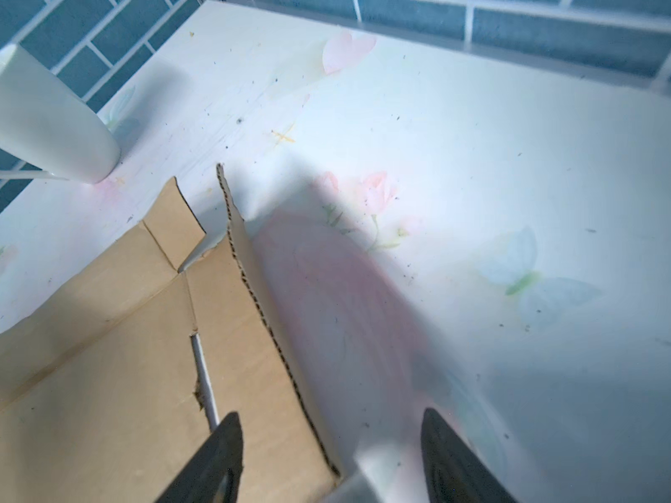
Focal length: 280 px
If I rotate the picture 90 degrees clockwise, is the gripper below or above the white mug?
Below
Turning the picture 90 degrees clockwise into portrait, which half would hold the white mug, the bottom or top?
Top
